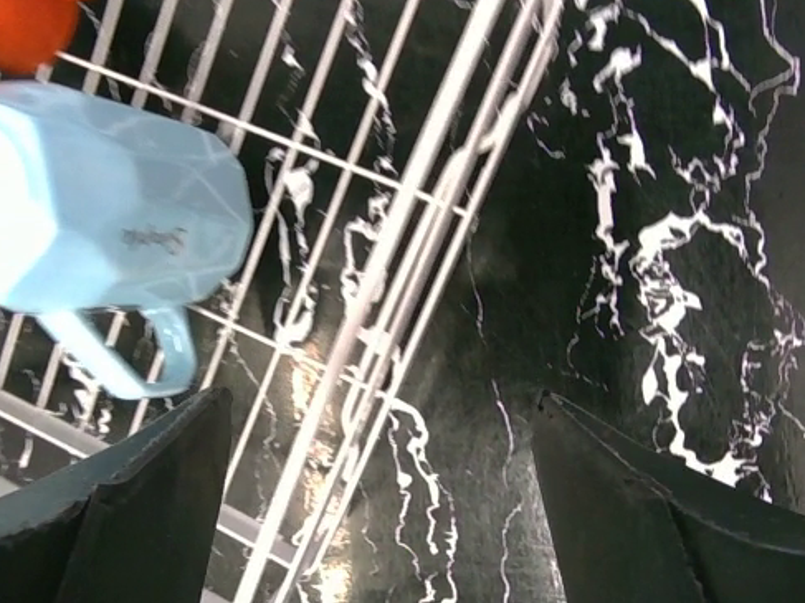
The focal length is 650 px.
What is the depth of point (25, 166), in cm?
17.9
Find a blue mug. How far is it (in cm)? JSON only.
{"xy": [48, 204], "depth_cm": 18.1}
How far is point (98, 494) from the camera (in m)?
0.088
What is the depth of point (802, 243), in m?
0.275
